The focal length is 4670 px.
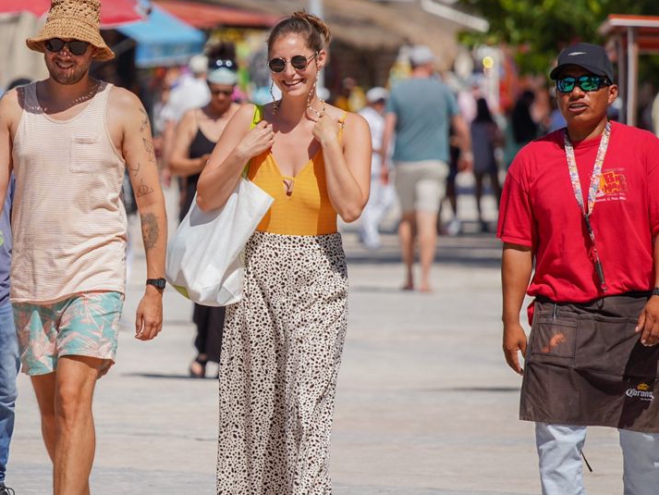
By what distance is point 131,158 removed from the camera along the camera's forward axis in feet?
50.7

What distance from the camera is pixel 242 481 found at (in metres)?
15.3

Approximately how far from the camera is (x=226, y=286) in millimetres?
15239

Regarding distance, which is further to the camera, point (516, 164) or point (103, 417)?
point (103, 417)

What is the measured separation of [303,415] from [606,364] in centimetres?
100

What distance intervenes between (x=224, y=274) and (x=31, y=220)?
0.71 m

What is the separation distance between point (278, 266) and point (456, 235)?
4448cm

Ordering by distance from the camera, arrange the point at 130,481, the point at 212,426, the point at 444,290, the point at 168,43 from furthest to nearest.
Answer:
the point at 168,43 > the point at 444,290 > the point at 212,426 > the point at 130,481

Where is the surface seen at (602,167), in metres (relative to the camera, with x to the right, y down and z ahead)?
(0.88, -0.26, 15.16)

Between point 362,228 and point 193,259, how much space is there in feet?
135

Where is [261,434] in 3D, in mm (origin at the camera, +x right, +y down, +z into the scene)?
(-224, 613, 15331)

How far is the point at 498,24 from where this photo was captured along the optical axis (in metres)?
56.3

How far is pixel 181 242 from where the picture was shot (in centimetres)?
1533

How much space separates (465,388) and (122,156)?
1226 cm

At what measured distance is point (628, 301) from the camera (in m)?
15.2

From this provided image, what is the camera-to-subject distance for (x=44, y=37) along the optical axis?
15322 millimetres

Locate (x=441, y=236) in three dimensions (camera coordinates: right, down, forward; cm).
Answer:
(142, -14, 5955)

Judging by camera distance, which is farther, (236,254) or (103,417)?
(103,417)

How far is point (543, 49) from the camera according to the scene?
185 feet

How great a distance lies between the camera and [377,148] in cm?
5669

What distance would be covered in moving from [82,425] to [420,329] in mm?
19663

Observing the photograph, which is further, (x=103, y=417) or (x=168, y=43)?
(x=168, y=43)

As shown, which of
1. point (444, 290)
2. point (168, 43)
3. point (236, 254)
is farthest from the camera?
point (168, 43)
